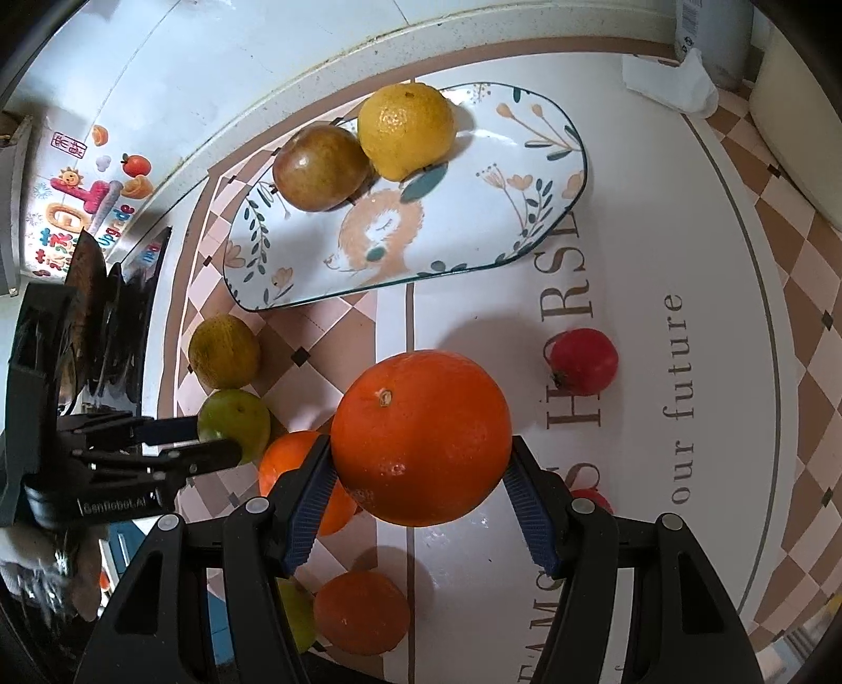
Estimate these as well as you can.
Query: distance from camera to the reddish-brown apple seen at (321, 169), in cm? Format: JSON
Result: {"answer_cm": 17}
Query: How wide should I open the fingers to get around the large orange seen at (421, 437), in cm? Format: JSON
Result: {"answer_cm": 6}
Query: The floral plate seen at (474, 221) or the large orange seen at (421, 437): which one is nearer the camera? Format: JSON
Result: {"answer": "large orange"}
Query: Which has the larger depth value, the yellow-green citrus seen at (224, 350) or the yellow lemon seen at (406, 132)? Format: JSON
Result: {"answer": "yellow-green citrus"}
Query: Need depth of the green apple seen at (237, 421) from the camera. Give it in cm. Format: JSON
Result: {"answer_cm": 18}
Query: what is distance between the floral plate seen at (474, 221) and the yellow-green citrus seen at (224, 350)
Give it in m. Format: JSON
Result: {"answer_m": 0.18}
